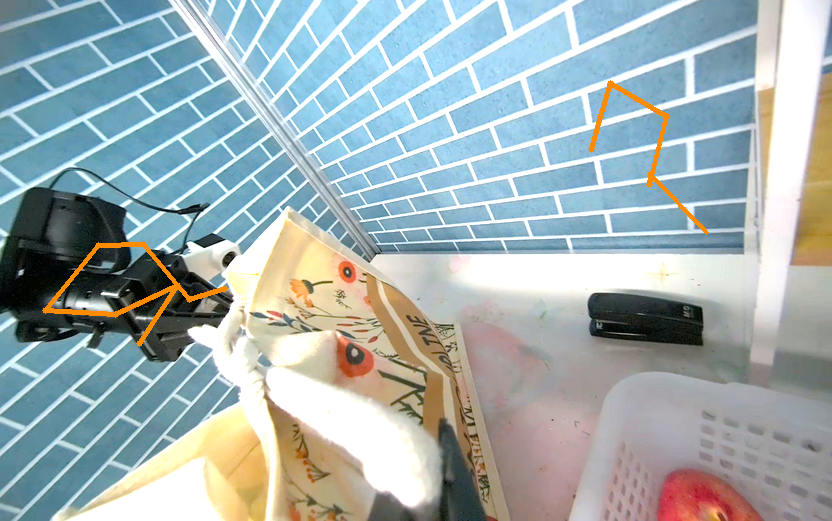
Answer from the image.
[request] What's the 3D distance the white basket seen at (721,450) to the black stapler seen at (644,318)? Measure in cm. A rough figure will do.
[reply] 14
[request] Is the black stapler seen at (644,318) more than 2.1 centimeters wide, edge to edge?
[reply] Yep
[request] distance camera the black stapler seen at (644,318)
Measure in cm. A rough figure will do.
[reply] 32
